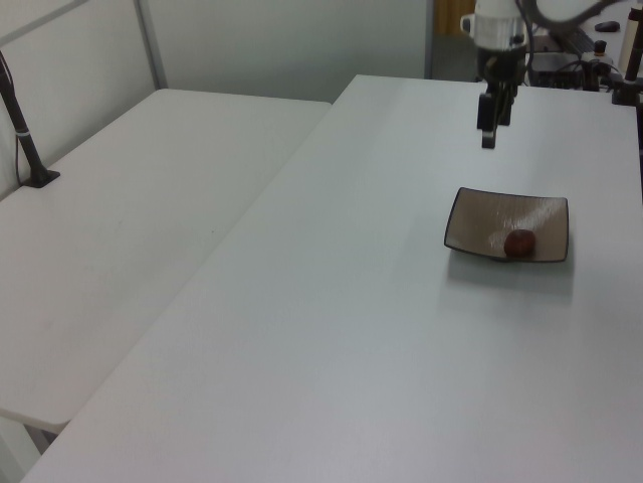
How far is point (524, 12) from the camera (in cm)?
91.9
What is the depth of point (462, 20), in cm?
102.5
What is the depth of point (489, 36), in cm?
94.4
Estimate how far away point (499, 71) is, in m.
0.97
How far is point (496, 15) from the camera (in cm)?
92.1
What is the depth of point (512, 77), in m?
0.98
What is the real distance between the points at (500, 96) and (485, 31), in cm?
11.1
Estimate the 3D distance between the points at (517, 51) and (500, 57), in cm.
3.1
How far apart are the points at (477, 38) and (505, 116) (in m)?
0.18
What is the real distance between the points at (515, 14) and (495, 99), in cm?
12.7
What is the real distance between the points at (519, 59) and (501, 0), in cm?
10.4
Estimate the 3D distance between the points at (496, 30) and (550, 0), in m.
0.14
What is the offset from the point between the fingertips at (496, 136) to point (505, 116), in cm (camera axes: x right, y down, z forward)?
2.1, -3.9, 1.7
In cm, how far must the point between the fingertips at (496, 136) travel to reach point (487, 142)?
5.9
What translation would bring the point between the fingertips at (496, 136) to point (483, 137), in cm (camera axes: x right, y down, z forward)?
-3.6, 1.0, -5.0
